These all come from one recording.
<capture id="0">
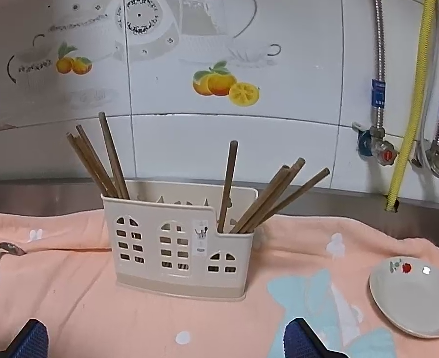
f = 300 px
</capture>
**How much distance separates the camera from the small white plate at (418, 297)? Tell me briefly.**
The distance from the camera to the small white plate at (418, 297) is 39cm.

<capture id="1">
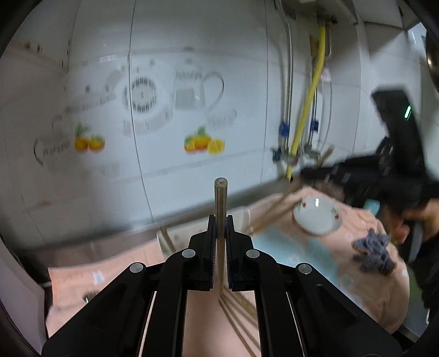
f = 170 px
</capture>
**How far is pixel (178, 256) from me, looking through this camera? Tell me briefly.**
Measured from the camera, pixel (178, 256) is 7cm away.

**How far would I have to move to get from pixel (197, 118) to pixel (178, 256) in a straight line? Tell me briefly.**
As the crow flies, pixel (197, 118) to pixel (178, 256) is 31cm.

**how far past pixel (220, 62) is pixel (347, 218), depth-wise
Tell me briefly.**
Taking pixel (220, 62) as the reference, pixel (347, 218) is farther away by 14cm.

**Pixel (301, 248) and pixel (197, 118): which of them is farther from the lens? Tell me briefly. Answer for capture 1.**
Seen from the camera, of pixel (301, 248) and pixel (197, 118) the further one is pixel (301, 248).

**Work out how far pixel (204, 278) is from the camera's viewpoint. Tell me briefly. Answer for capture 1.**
Pixel (204, 278) is at a depth of 6cm.

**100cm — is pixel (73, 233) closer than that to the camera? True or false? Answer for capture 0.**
true

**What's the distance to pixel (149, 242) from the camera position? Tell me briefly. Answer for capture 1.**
In camera coordinates, pixel (149, 242) has a depth of 35cm.

